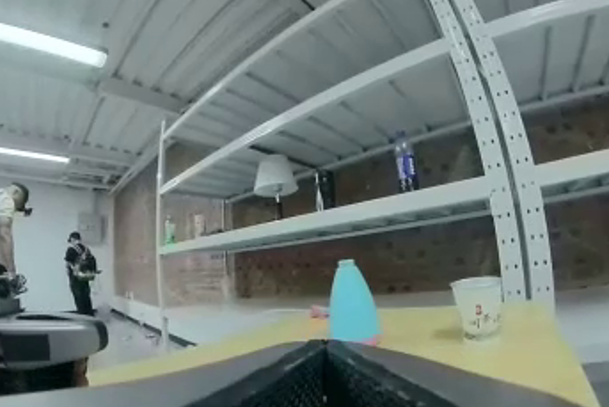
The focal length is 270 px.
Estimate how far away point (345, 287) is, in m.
0.414
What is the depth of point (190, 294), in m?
2.586
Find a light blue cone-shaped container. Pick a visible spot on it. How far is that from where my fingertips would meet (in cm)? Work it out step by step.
Where the fingertips would meet: pixel (310, 335), depth: about 10.7 cm
Light blue cone-shaped container: pixel (354, 301), depth: about 40.5 cm
Forward = object depth - fingertip depth = 40.5 - 10.7 = 29.8 cm
Right of the fingertips: about 4.9 cm
Down from the fingertips: about 9.1 cm
Total distance = sqrt(forward^2 + right^2 + down^2) = sqrt(29.8^2 + 4.9^2 + 9.1^2) = 31.5 cm
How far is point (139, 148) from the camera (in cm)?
392.8
